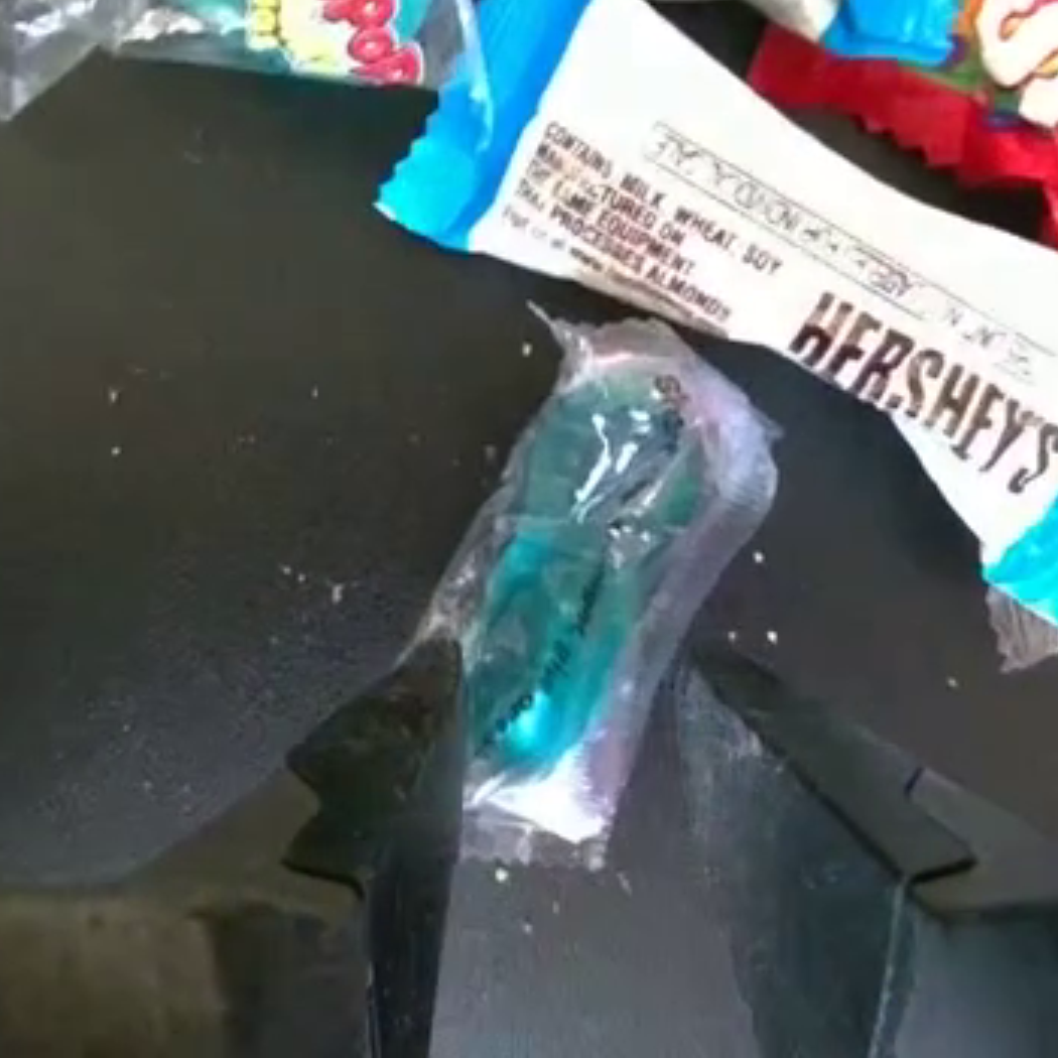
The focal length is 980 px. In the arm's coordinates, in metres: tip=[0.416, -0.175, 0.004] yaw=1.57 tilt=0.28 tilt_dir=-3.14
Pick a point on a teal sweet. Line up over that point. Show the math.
Teal sweet: pixel (578, 575)
Going straight down, the gripper lands at: (582, 686)
Offset right in the image ≈ 0.000 m
Offset up in the image ≈ 0.013 m
Image right, in the arm's axes = (cos(yaw), sin(yaw)) = (cos(1.57), sin(1.57)) = (0.001, 1.000)
Image up, in the arm's axes = (-sin(yaw), cos(yaw)) = (-1.000, 0.001)
Move = offset right * image right + offset up * image up = 0.000 * (0.001, 1.000) + 0.013 * (-1.000, 0.001) = (-0.013, 0.000) m
Goal = tip + move = (0.416, -0.175) + (-0.013, 0.000) = (0.403, -0.175) m
Distance to move = sqrt((-0.013)^2 + 0.000^2) = 0.013 m
Lined up to begin with (within 0.02 m)? 0.013 < 0.02, so yes
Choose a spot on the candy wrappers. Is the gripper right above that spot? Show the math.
Candy wrappers: pixel (850, 315)
Going straight down, the gripper lands at: (582, 686)
Offset right in the image ≈ 0.025 m
Offset up in the image ≈ 0.040 m
Image right, in the arm's axes = (cos(yaw), sin(yaw)) = (cos(1.57), sin(1.57)) = (0.001, 1.000)
Image up, in the arm's axes = (-sin(yaw), cos(yaw)) = (-1.000, 0.001)
Move = offset right * image right + offset up * image up = 0.025 * (0.001, 1.000) + 0.040 * (-1.000, 0.001) = (-0.040, 0.025) m
Goal = tip + move = (0.416, -0.175) + (-0.040, 0.025) = (0.376, -0.150) m
Distance to move = sqrt((-0.040)^2 + 0.025^2) = 0.047 m
Lined up (within 0.02 m)? 0.047 >= 0.02, so no
